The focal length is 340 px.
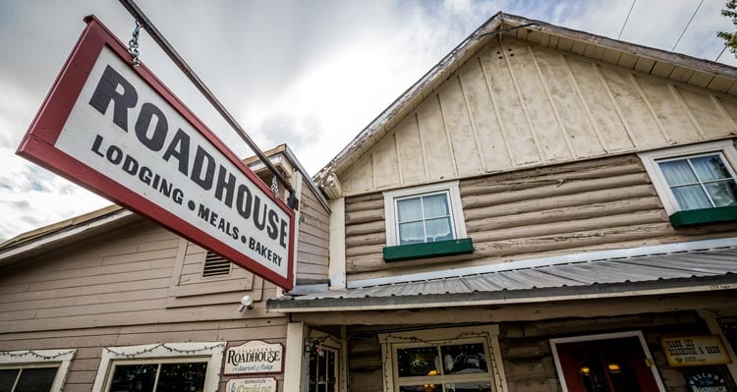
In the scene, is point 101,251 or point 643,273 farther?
point 101,251

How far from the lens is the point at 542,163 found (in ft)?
17.7

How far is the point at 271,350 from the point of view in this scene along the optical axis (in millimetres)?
4078

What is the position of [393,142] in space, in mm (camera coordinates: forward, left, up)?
(6254, -464, 983)

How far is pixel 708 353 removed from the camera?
3.87 meters

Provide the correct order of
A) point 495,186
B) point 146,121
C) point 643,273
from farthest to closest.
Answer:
1. point 495,186
2. point 643,273
3. point 146,121

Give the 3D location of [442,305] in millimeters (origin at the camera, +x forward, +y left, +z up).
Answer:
(3252, -715, -1051)

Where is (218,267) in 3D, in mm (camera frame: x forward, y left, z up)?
(5043, 2239, -1072)

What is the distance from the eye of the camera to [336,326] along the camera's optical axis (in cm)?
472

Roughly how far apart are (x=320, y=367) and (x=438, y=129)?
4.33 meters

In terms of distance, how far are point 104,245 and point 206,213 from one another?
16.7ft

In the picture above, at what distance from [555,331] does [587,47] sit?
4830 millimetres

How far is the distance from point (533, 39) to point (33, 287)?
10137 millimetres

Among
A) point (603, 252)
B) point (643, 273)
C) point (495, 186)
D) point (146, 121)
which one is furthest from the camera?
point (495, 186)

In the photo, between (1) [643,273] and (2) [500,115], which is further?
(2) [500,115]

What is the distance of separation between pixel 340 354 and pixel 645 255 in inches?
169

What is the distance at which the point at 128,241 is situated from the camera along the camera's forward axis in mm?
5809

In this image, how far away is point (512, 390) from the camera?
4.19 metres

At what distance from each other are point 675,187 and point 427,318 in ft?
14.1

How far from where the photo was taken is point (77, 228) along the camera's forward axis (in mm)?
5723

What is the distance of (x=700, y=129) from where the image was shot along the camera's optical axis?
506 cm

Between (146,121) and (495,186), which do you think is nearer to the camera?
(146,121)

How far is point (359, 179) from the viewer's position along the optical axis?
20.0ft
